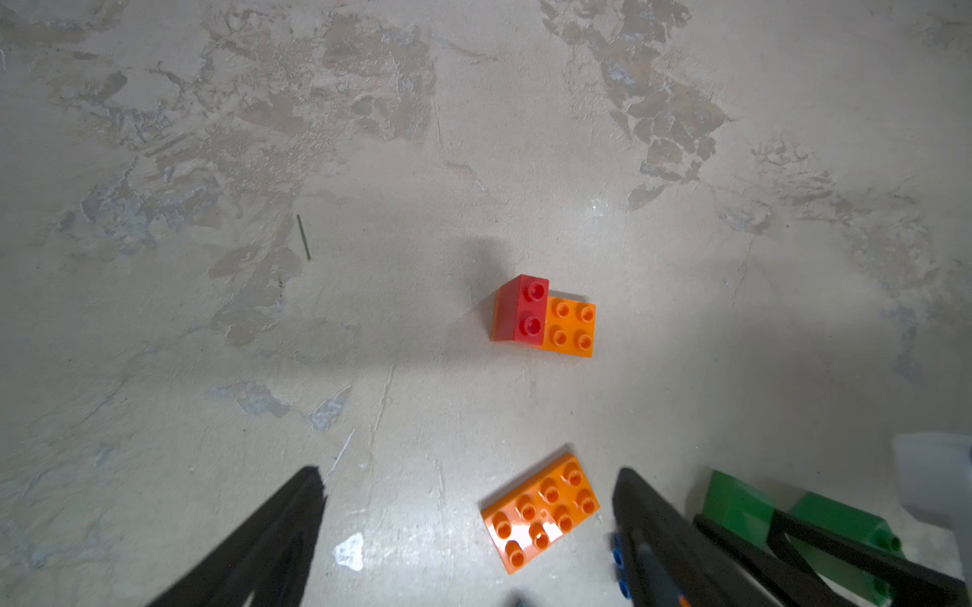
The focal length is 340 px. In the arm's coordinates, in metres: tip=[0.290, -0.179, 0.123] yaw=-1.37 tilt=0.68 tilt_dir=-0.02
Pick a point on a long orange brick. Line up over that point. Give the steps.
Long orange brick: pixel (542, 512)
Where the gripper would land: (437, 423)
Error right in the image ≈ 0.059 m
Error up in the image ≈ -0.045 m
Image right, in the arm's axes = (cos(yaw), sin(yaw)) = (cos(-1.37), sin(-1.37)) = (0.199, -0.980)
Image up, in the arm's axes = (-sin(yaw), cos(yaw)) = (0.980, 0.199)
Move = error right × image right + error up × image up = 0.059 × (0.199, -0.980) + (-0.045) × (0.980, 0.199) = (-0.032, -0.067) m
Goal = tip + move = (0.290, -0.179) + (-0.032, -0.067) = (0.258, -0.246) m
Distance to move = √((-0.032)² + (-0.067)²) = 0.074 m
Lined up before moving (within 0.02 m)? 0.074 ≥ 0.02, so no
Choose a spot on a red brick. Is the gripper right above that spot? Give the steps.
Red brick: pixel (528, 309)
Where the gripper would land: (437, 423)
Error right in the image ≈ 0.041 m
Error up in the image ≈ 0.058 m
Image right, in the arm's axes = (cos(yaw), sin(yaw)) = (cos(-1.37), sin(-1.37)) = (0.199, -0.980)
Image up, in the arm's axes = (-sin(yaw), cos(yaw)) = (0.980, 0.199)
Move = error right × image right + error up × image up = 0.041 × (0.199, -0.980) + 0.058 × (0.980, 0.199) = (0.065, -0.029) m
Goal = tip + move = (0.290, -0.179) + (0.065, -0.029) = (0.355, -0.208) m
Distance to move = √(0.065² + (-0.029)²) = 0.071 m
Lined up (within 0.02 m)? 0.071 ≥ 0.02, so no
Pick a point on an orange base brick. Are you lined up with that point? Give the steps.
Orange base brick: pixel (573, 326)
Where the gripper would land: (437, 423)
Error right in the image ≈ 0.080 m
Error up in the image ≈ 0.053 m
Image right, in the arm's axes = (cos(yaw), sin(yaw)) = (cos(-1.37), sin(-1.37)) = (0.199, -0.980)
Image up, in the arm's axes = (-sin(yaw), cos(yaw)) = (0.980, 0.199)
Move = error right × image right + error up × image up = 0.080 × (0.199, -0.980) + 0.053 × (0.980, 0.199) = (0.068, -0.068) m
Goal = tip + move = (0.290, -0.179) + (0.068, -0.068) = (0.358, -0.247) m
Distance to move = √(0.068² + (-0.068)²) = 0.096 m
Lined up (within 0.02 m)? 0.096 ≥ 0.02, so no
